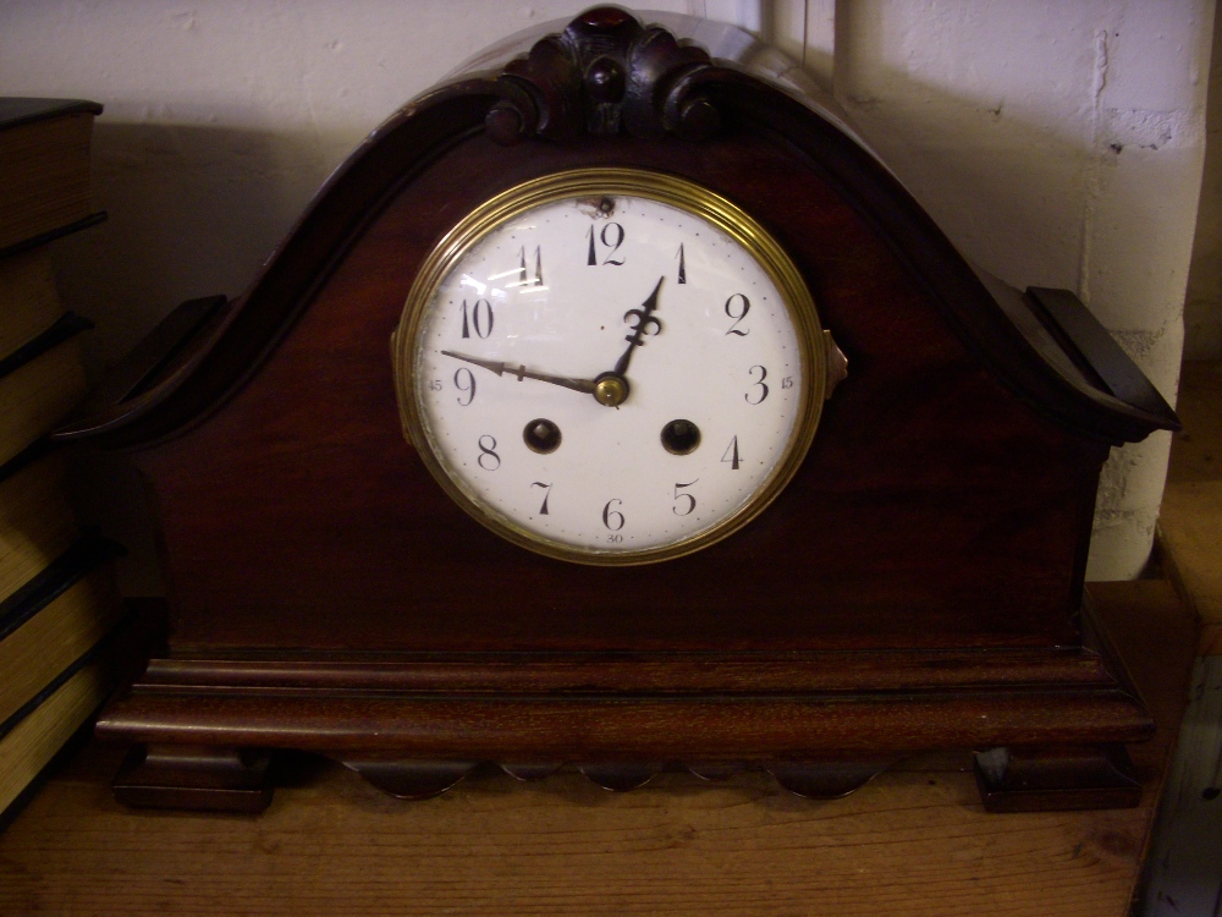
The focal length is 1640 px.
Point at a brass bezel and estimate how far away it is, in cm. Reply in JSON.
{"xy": [615, 187], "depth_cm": 48.9}
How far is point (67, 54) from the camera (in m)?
0.634
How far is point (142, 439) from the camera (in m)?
0.530
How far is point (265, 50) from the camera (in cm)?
63.1
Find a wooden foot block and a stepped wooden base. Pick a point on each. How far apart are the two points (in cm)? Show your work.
Wooden foot block: at (1056, 778), depth: about 55.1 cm
Stepped wooden base: at (633, 723), depth: about 54.0 cm
Offset across the image: about 14.3 cm
Depth offset = 55.1 - 54.0 = 1.1 cm
Total distance = sqrt(offset across the image^2 + depth offset^2) = sqrt(14.3^2 + 1.1^2) = 14.3 cm
